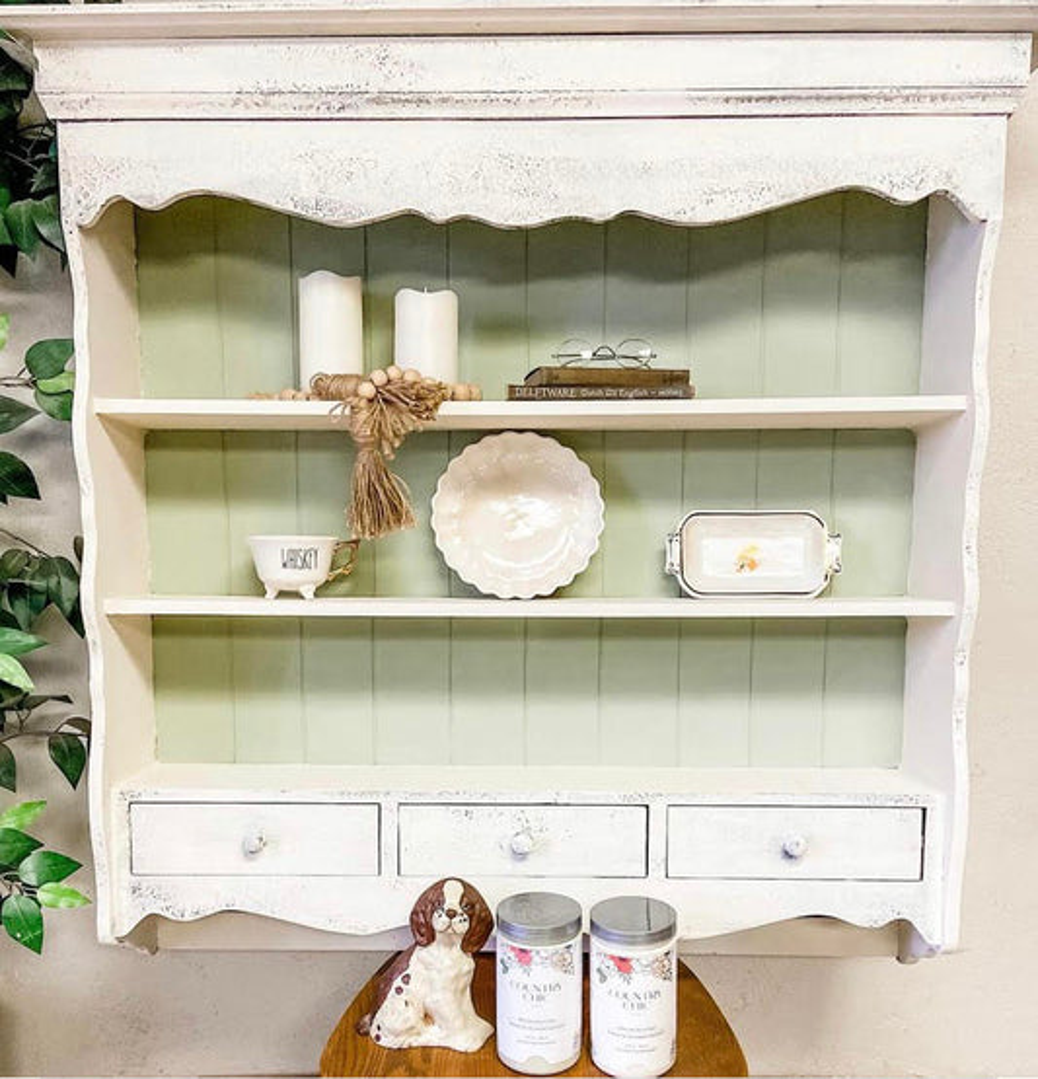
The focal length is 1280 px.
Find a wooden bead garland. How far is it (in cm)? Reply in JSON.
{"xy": [380, 435], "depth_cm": 143.1}
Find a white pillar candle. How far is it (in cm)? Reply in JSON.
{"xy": [330, 326], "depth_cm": 150.6}
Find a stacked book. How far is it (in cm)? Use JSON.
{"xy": [602, 384], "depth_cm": 145.5}
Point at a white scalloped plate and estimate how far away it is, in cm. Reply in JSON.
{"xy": [517, 515], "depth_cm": 157.1}
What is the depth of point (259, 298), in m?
1.583
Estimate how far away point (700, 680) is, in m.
1.595
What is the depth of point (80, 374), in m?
1.437
